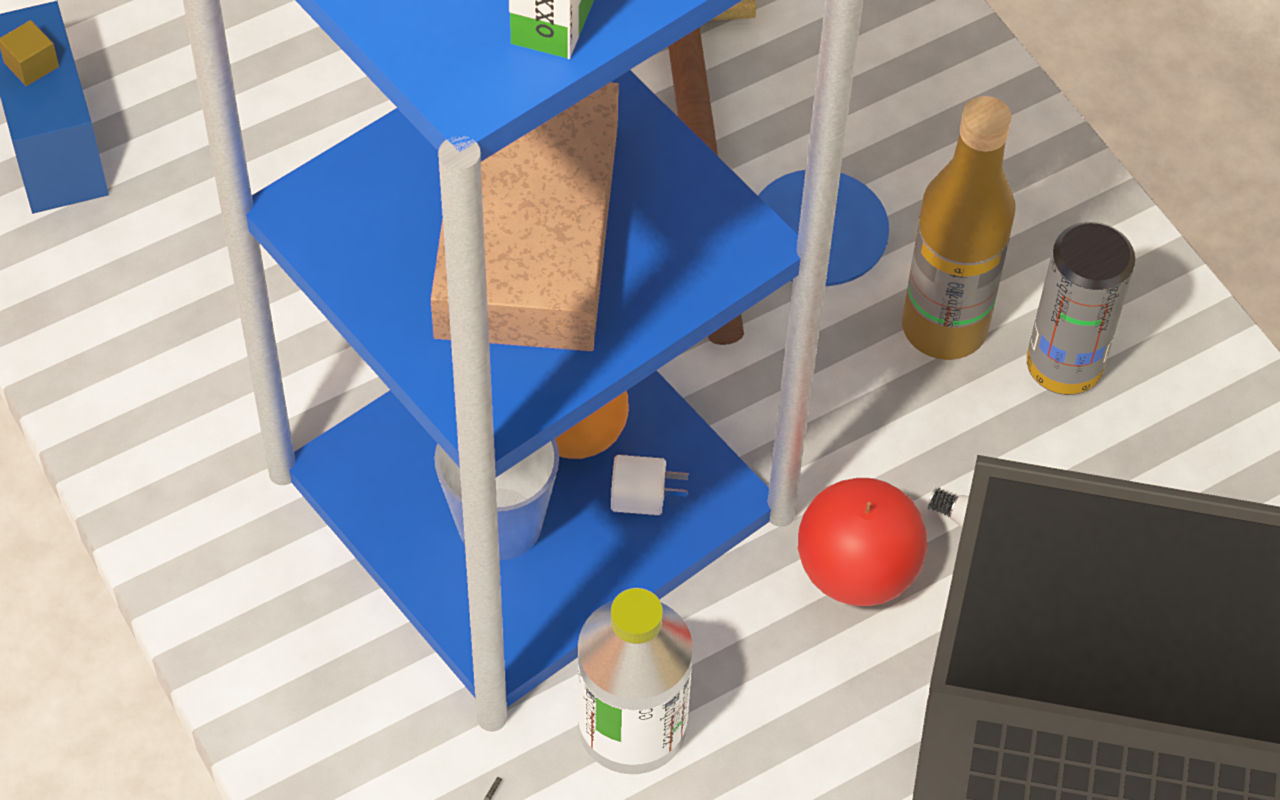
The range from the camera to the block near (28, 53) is 1.89 m.
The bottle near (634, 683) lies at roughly 1.65 m from the camera.
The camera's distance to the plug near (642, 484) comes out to 1.79 m.
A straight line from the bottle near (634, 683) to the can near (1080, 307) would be 0.40 m long.
